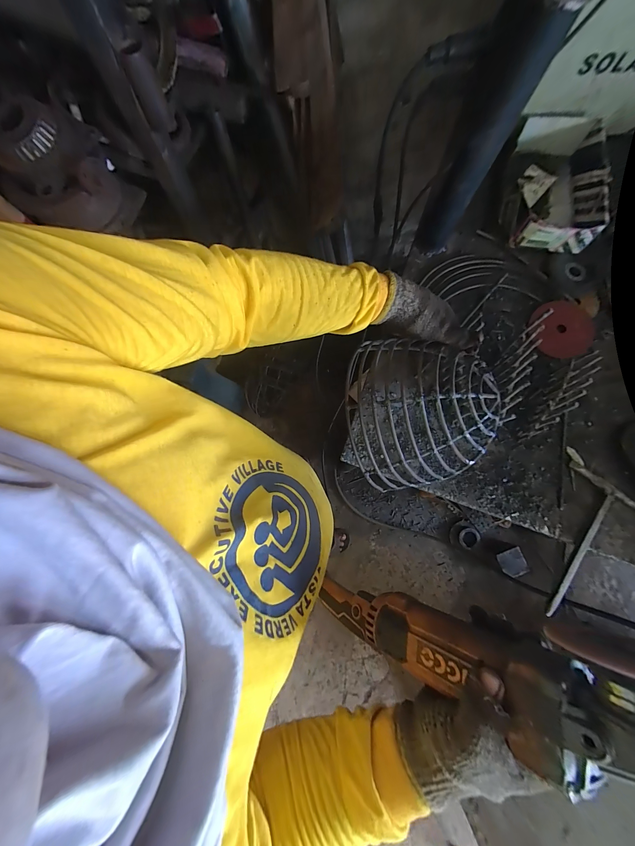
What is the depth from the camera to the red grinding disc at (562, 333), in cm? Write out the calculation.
Opposite edges: (529, 323), (594, 323)
Physical size across the view ≈ 11.2 cm
Size in the image = 594 - 529 = 65 px
Focal length ≈ 290 px
Depth = focal length · physical size / size in the image = 290 · 11.2 / 65 = 50.0 cm
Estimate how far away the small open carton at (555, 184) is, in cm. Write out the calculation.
Opposite edges: (555, 115), (555, 253)
Physical size across the view ≈ 24.7 cm
Size in the image = 253 - 115 = 138 px
Depth = focal length · physical size / size in the image = 290 · 24.7 / 138 = 51.9 cm
